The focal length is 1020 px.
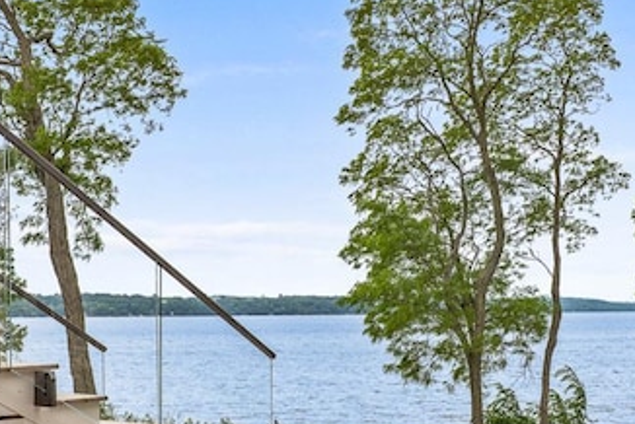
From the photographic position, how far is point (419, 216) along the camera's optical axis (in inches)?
593

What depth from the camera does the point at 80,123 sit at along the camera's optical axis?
11929 mm

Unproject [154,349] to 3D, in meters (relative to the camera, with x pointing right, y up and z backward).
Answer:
(-0.81, -0.69, -5.23)

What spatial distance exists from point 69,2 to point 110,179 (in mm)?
2019

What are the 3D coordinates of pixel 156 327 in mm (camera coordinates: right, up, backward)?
(-802, -586, -5265)

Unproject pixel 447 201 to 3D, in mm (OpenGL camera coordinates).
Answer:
(1922, 161, -15062)

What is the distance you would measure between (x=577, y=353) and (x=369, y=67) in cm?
3259

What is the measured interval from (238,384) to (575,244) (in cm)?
1034

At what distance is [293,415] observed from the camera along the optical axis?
16.8 meters

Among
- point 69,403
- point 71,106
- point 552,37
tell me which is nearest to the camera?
point 69,403

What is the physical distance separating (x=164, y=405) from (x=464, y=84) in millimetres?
10012

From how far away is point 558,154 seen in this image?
14.6 metres

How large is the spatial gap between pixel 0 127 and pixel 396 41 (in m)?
10.2

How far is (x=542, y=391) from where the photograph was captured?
1416 cm

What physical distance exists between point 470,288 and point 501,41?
11.6 feet

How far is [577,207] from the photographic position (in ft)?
48.9

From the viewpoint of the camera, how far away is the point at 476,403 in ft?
47.8

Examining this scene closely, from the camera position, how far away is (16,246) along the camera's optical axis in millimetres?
4893

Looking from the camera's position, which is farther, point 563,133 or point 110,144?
point 563,133

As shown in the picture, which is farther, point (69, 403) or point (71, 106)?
point (71, 106)

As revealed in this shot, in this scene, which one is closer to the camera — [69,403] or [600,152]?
[69,403]

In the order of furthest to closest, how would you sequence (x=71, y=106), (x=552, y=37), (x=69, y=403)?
(x=552, y=37) → (x=71, y=106) → (x=69, y=403)

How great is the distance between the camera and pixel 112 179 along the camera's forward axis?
12.2m
